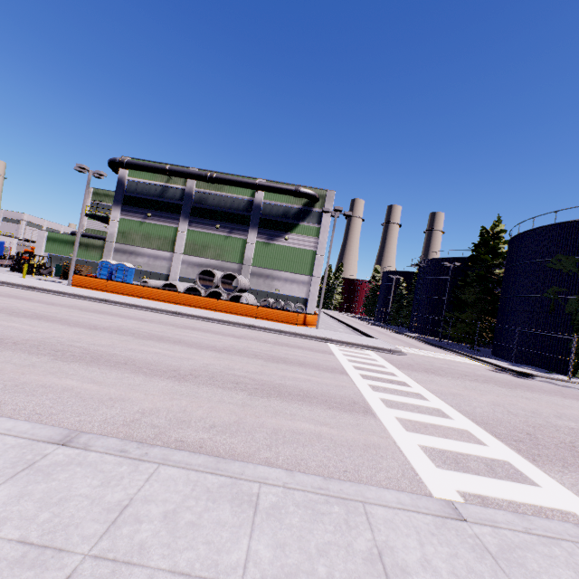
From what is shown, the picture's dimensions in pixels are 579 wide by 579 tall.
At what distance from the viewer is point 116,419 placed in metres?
4.93

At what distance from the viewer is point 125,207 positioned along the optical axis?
33500 millimetres

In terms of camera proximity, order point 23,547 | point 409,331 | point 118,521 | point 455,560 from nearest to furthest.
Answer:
1. point 23,547
2. point 118,521
3. point 455,560
4. point 409,331

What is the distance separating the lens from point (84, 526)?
2541 mm

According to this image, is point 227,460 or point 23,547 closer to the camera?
point 23,547

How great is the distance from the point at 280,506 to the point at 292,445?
75.2 inches

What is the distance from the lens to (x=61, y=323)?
11312 millimetres

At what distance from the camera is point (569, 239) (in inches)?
909

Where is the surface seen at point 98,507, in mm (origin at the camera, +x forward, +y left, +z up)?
(2773, 1833, -2084)

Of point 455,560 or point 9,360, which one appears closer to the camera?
point 455,560

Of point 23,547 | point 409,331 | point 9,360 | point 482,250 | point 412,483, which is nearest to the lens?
point 23,547

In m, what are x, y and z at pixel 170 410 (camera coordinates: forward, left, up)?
(5.61, 2.30, -2.34)

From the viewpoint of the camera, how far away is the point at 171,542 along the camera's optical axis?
8.33 feet

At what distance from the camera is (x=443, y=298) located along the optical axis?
42969 mm

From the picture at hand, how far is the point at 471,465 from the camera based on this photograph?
5.48 meters

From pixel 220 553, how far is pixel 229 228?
1287 inches

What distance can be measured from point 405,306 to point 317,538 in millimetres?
60884

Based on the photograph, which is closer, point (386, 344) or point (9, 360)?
point (9, 360)

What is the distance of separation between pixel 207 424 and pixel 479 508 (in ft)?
14.0

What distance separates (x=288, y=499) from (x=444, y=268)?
154 feet

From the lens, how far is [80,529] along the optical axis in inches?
98.8

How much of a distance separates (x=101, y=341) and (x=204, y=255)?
24.4 metres

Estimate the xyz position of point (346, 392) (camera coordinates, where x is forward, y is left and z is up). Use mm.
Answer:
(8766, -1739, -3109)
